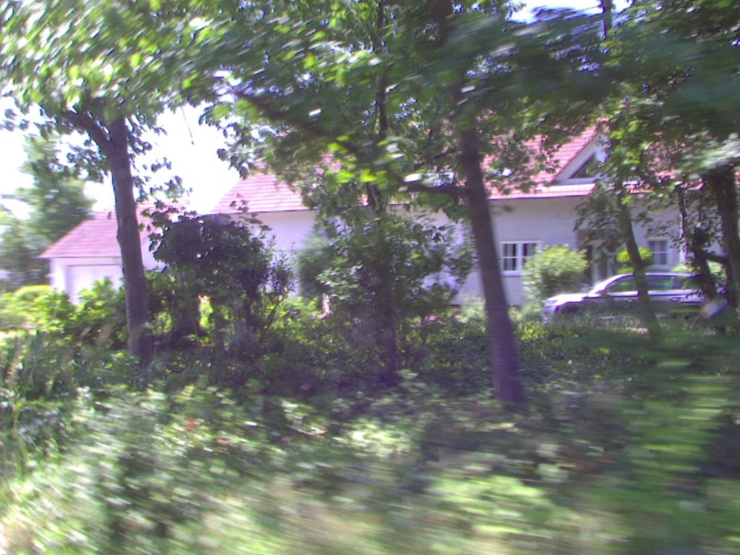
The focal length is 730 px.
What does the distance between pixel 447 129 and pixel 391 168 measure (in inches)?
70.5

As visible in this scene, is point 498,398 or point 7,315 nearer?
point 498,398

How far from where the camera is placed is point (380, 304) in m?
9.47

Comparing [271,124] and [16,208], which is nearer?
[271,124]

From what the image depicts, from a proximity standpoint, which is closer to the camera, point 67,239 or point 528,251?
point 528,251

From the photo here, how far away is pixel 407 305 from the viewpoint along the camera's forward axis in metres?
9.50

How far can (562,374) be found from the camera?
998cm

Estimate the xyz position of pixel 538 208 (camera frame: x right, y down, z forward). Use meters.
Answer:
(5.93, -2.33, 26.76)

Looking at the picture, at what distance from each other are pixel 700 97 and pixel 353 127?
250cm

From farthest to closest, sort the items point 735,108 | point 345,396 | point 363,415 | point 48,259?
point 48,259, point 345,396, point 363,415, point 735,108

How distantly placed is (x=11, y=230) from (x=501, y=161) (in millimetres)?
25301

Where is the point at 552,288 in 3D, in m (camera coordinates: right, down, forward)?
(5.72, 0.35, 23.71)

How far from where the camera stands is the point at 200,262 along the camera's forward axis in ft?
27.6

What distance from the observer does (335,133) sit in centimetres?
567

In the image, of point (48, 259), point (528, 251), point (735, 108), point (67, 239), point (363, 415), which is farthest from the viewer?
point (48, 259)

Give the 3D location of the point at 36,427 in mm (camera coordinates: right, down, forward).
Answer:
(-2624, 1137, 5546)

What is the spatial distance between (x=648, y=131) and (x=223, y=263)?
585cm

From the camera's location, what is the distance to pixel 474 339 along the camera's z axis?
13484mm

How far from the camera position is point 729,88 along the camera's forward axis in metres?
4.20

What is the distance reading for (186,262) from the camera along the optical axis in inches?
329

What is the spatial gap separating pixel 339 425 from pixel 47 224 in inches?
1294

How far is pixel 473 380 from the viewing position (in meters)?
9.55

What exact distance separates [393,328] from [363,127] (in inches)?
154
